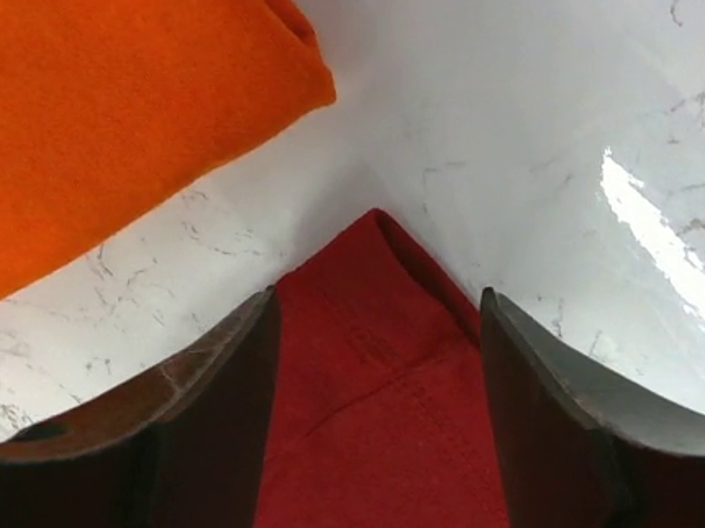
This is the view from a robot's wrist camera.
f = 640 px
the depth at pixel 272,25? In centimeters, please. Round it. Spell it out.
Twelve centimetres
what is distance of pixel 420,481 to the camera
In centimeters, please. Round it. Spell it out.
Eighteen centimetres
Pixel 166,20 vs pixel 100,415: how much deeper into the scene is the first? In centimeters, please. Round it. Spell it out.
Three centimetres
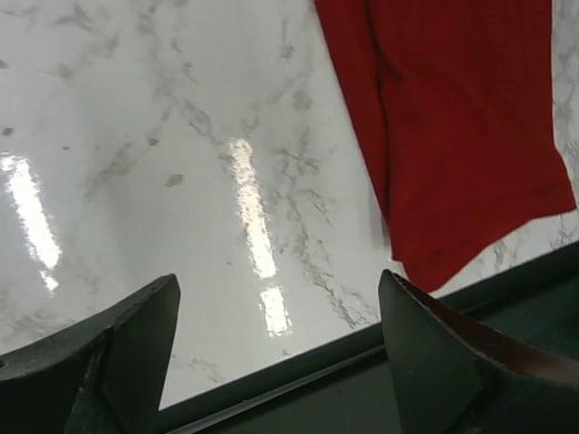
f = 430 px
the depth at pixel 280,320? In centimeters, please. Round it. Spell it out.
Twenty-nine centimetres
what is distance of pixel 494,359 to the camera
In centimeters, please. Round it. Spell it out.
Eight centimetres
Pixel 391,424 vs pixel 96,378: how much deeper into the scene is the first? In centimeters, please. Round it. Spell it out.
Twenty-six centimetres
